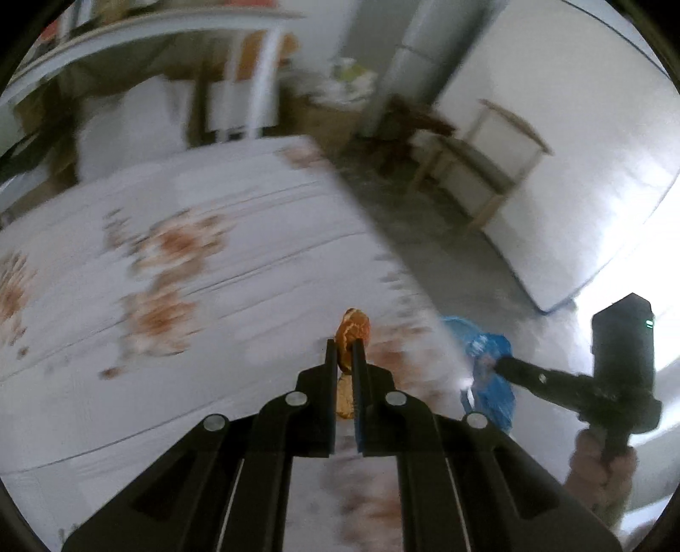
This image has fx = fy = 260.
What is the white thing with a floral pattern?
It is a tablecloth covering a table.
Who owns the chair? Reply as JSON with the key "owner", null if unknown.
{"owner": null}
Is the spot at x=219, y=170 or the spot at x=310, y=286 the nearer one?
The spot at x=310, y=286.
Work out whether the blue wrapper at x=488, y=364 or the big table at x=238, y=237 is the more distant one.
The big table.
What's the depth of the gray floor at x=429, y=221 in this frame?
~126.3 cm.
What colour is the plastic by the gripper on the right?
Bright blue
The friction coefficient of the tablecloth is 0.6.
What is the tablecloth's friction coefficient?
0.6
